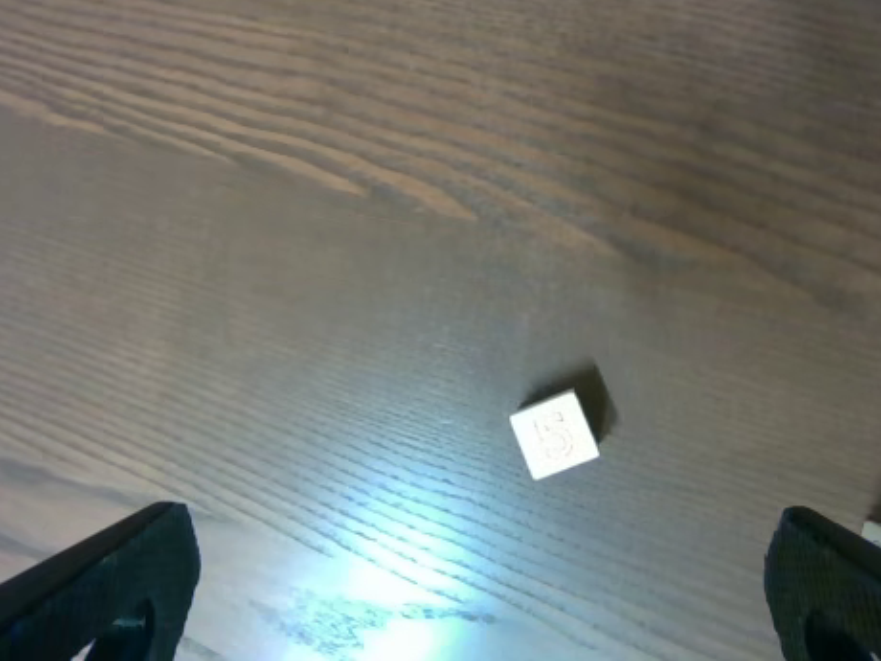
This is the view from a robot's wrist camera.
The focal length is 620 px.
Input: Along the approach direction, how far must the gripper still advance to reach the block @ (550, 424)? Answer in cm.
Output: around 15 cm
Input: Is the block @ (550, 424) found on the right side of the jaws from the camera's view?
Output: yes
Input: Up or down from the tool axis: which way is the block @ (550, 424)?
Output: down
